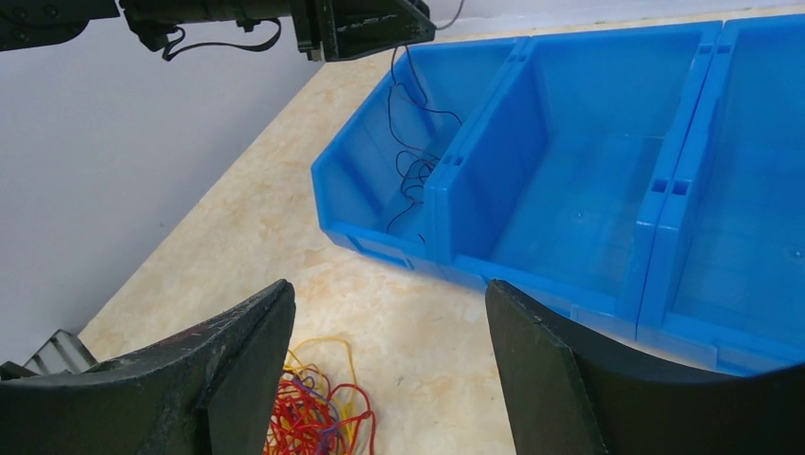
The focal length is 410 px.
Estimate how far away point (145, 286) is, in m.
0.605
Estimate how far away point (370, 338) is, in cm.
39.6
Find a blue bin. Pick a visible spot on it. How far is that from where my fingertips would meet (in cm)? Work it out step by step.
Where the fingertips would meet: pixel (391, 287), depth ≈ 14.9 cm
Blue bin: pixel (552, 194), depth ≈ 41.0 cm
Forward = object depth - fingertip depth = 41.0 - 14.9 = 26.1 cm
Right of the fingertips ≈ 15.3 cm
Down from the fingertips ≈ -5.6 cm
Total distance = sqrt(forward^2 + right^2 + down^2) = sqrt(26.1^2 + 15.3^2 + (-5.6)^2) = 30.8 cm
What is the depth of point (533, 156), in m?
0.425
